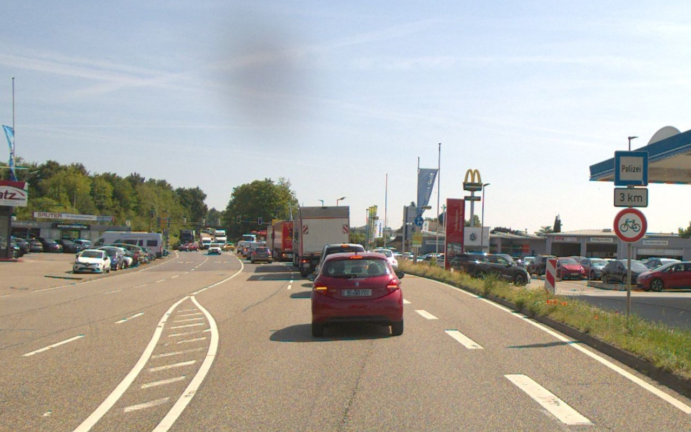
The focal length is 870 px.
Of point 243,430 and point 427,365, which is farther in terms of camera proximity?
point 427,365

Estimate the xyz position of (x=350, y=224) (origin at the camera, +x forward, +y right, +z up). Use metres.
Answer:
(46.31, 0.29, -0.44)

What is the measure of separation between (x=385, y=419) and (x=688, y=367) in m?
3.79

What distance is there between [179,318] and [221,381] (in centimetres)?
1074

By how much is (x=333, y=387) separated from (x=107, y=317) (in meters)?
13.4

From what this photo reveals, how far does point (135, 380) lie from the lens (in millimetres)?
10991

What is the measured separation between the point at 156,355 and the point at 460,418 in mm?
7021

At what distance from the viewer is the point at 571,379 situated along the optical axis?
32.8 ft

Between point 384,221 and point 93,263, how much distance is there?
2962 centimetres

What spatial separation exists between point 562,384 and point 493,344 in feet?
14.0

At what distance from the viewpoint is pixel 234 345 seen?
580 inches

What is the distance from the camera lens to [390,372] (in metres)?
10.7

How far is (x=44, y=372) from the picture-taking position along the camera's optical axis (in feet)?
39.1

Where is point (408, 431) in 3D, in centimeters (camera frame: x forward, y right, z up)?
(725, 53, -173)

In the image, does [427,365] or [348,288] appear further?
[348,288]

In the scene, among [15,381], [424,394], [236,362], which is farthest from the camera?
[236,362]

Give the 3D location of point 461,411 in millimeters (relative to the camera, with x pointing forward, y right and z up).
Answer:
(8173, 1094, -1767)

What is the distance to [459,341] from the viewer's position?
14.4 m

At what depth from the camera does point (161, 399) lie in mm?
9442

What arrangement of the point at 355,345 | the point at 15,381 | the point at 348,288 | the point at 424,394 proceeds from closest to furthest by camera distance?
the point at 424,394, the point at 15,381, the point at 355,345, the point at 348,288

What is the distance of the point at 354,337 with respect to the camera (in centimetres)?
1560

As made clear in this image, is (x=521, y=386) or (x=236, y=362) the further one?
(x=236, y=362)

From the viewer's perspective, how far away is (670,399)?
850cm
